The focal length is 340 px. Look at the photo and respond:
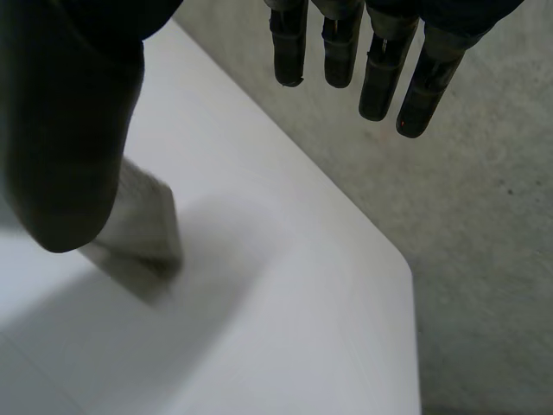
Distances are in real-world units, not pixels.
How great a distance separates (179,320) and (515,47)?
1.911 feet

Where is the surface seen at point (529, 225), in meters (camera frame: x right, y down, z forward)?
(0.433, 0.035, 0.571)

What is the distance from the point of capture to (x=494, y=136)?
542mm

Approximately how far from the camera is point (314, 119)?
2.050ft

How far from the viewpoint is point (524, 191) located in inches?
21.88

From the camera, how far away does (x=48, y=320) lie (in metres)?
0.188

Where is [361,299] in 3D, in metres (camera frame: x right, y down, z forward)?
(0.112, 0.120, 0.431)

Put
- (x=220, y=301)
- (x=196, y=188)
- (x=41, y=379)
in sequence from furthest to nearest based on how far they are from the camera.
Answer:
(x=196, y=188)
(x=220, y=301)
(x=41, y=379)

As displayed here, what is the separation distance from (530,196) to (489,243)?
102 millimetres

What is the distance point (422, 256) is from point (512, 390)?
346mm

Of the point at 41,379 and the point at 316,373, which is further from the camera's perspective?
the point at 316,373

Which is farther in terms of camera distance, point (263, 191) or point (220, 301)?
point (263, 191)

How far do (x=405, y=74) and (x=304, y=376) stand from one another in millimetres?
483

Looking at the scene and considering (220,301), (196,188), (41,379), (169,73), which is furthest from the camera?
(169,73)

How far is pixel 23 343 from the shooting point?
17.4 centimetres

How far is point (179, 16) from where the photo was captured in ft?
2.091

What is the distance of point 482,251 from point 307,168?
1.151 ft

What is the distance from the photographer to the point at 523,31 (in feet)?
1.590

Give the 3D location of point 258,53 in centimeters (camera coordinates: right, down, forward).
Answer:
(-2.7, -27.4, 61.5)

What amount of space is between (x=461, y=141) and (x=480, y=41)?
14.9cm

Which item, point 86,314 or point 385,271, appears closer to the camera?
point 86,314

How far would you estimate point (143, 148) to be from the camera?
0.363m

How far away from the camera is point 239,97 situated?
0.620 m
